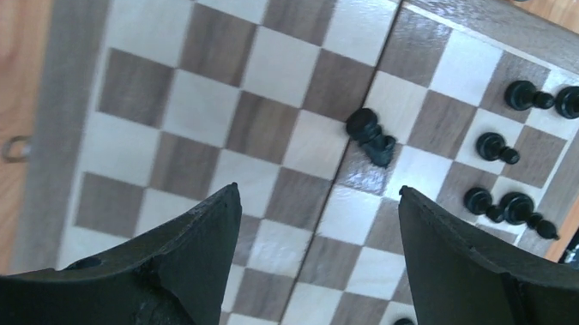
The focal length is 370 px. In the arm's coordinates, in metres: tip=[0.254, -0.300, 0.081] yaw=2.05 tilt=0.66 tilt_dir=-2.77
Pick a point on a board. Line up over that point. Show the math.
Board: at (52, 139)
Spot straight below the gripper: (312, 165)
Offset right in the picture ~ -0.122 m
Offset up in the picture ~ 0.014 m
Picture right, in the arm's axes = (cos(yaw), sin(yaw)) = (cos(2.05), sin(2.05)) = (-0.461, 0.887)
Picture up, in the arm's axes = (-sin(yaw), cos(yaw)) = (-0.887, -0.461)
Move = offset right * picture right + offset up * picture up = -0.122 * (-0.461, 0.887) + 0.014 * (-0.887, -0.461) = (0.044, -0.115) m
New position = tip + move = (0.254, -0.300) + (0.044, -0.115) = (0.298, -0.415) m
Length of the move = sqrt(0.044**2 + (-0.115)**2) = 0.123 m
Already lined up (within 0.02 m)? 0.123 >= 0.02, so no
